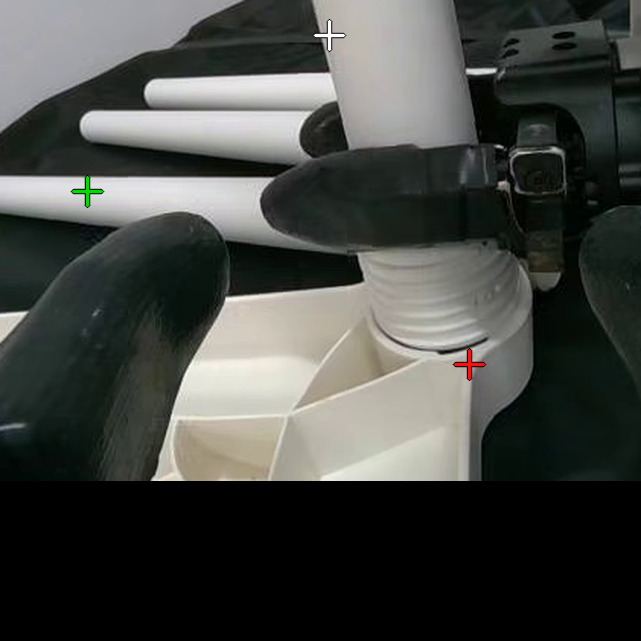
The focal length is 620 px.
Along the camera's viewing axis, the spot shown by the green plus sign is 41.7 centimeters out.
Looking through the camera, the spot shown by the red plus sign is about 19.8 centimeters away.
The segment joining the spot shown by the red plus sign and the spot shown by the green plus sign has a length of 30.6 centimeters.
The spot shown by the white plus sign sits 16.9 centimeters from the camera.
